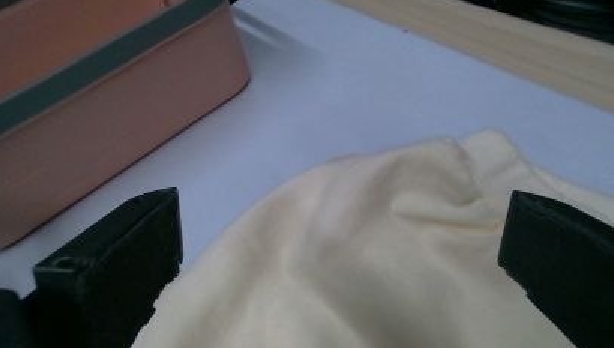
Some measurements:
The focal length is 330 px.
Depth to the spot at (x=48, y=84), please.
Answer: 18.2 centimetres
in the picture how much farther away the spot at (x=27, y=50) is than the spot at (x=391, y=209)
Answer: 14.3 centimetres
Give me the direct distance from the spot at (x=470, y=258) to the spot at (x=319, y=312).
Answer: 7.7 centimetres
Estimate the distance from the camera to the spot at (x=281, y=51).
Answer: 30.6 centimetres
